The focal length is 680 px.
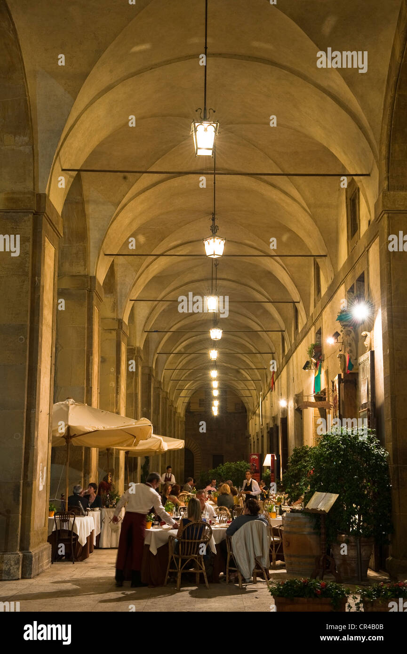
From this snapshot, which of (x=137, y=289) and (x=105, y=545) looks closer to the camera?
(x=105, y=545)

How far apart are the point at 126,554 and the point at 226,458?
47712 mm

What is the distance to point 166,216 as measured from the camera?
17.1 m

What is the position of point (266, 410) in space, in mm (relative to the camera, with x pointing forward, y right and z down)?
(34781, 3216, 4267)

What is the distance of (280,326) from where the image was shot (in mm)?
25109

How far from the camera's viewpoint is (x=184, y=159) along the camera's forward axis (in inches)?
545

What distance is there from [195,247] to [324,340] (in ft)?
20.3

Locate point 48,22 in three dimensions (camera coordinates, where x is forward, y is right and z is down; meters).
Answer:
(8.70, -1.99, -3.92)

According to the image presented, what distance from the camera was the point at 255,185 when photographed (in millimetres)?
14898

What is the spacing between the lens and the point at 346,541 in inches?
330

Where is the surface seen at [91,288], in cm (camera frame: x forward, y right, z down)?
(1407, -233, -81)

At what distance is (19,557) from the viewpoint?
335 inches

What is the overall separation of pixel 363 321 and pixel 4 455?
5.79 m

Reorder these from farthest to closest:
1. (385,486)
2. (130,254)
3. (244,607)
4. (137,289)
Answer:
(137,289) > (130,254) > (385,486) > (244,607)

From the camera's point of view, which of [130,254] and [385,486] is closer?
[385,486]

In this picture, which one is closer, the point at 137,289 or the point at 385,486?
the point at 385,486

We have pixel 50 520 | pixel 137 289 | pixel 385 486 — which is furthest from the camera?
pixel 137 289

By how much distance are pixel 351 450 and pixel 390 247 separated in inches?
110

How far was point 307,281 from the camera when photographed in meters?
18.4

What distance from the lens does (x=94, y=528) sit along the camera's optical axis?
1205cm

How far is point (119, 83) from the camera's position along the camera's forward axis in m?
10.2

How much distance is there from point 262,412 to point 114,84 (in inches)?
1134

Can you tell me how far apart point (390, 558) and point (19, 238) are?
6471 millimetres
